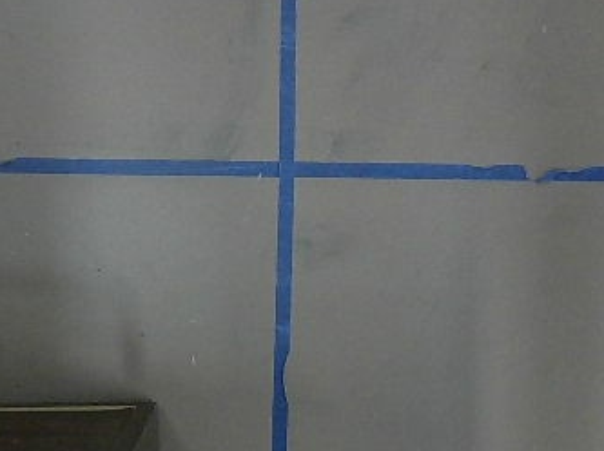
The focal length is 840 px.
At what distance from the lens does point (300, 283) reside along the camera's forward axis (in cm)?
54.8

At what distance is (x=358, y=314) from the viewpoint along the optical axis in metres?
0.551

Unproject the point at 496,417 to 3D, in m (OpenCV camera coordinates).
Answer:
(0.128, 0.127, 0.558)

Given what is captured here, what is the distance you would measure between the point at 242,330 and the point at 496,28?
9.93 inches

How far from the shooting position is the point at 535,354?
55.7 centimetres

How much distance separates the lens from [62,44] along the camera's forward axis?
0.534 meters

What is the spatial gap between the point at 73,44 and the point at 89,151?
6.8 cm

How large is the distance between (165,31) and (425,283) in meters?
0.232

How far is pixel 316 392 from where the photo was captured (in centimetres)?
55.2

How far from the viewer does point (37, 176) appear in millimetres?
537

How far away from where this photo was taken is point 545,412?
0.559 metres

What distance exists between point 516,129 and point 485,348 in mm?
143

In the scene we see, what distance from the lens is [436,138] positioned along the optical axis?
548 millimetres

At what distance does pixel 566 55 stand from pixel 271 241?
222 mm

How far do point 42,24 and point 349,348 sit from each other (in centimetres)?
28.6

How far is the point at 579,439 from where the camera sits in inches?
22.09

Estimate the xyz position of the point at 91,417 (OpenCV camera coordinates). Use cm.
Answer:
(-13.2, 12.0, 51.6)

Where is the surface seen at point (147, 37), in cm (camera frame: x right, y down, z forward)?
(-9.8, -11.9, 53.6)
